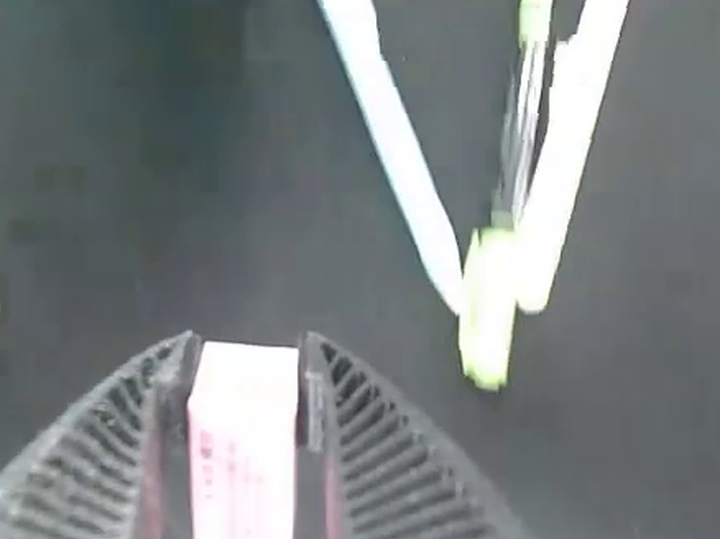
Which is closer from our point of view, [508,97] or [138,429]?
[138,429]

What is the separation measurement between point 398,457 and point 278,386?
0.030 metres

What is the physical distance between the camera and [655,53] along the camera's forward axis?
278mm

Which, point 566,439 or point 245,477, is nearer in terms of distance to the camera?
point 245,477

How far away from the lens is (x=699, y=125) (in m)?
0.280

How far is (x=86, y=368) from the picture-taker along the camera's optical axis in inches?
9.09

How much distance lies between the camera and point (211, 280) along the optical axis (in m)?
0.242

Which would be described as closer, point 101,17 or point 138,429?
point 138,429

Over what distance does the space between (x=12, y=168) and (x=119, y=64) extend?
4.9cm

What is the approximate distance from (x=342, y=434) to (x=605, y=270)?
18.0 centimetres

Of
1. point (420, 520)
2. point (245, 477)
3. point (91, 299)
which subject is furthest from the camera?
point (91, 299)

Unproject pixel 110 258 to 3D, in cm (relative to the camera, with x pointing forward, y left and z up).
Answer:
(23.6, 8.1, 0.3)

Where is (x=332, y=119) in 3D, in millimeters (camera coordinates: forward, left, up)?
(255, 9, 52)

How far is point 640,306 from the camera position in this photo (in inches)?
10.59

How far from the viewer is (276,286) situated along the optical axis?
24.5cm

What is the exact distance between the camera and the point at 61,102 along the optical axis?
23.7 cm

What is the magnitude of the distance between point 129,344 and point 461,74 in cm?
14.6

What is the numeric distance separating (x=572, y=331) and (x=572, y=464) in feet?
0.146

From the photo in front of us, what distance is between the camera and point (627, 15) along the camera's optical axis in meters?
0.277

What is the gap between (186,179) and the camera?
0.798 feet

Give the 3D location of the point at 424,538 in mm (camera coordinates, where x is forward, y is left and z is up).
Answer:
(93, -8, -33)

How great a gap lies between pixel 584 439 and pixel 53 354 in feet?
0.584

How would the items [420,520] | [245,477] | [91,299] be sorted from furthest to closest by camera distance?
1. [91,299]
2. [245,477]
3. [420,520]
